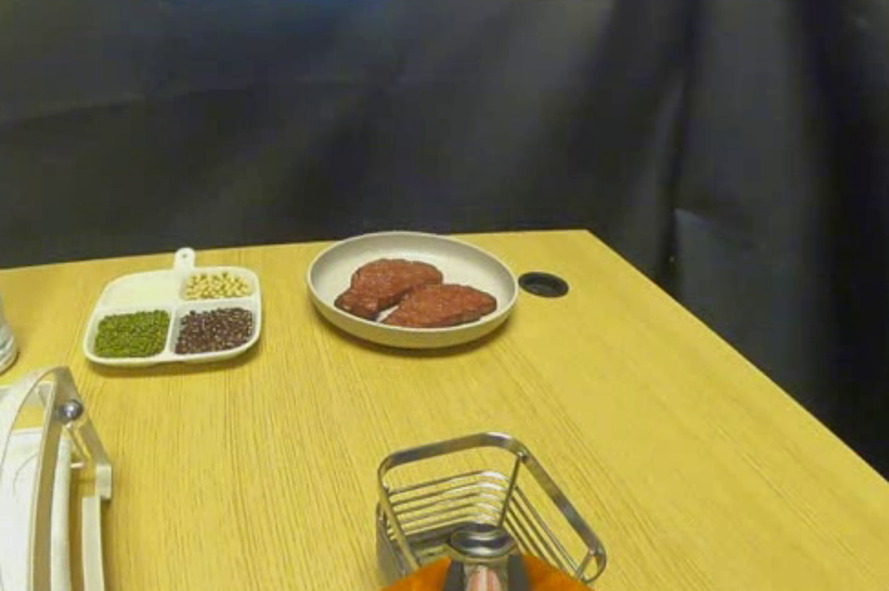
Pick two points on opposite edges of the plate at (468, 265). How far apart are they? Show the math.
Physical span ≈ 19.9 cm
Edge pixels: (309, 290), (517, 290)
Span in the image = 517 − 309 = 208 px
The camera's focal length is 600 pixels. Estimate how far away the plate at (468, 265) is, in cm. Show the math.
Depth = focal length × physical span / span in the image = 600 × 19.9 / 208 = 57.4 cm
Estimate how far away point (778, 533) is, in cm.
33.0
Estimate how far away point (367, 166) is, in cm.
82.4
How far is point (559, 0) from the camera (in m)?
0.809
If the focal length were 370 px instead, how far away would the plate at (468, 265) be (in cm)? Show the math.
Depth = focal length × physical span / span in the image = 370 × 19.9 / 208 = 35.4 cm
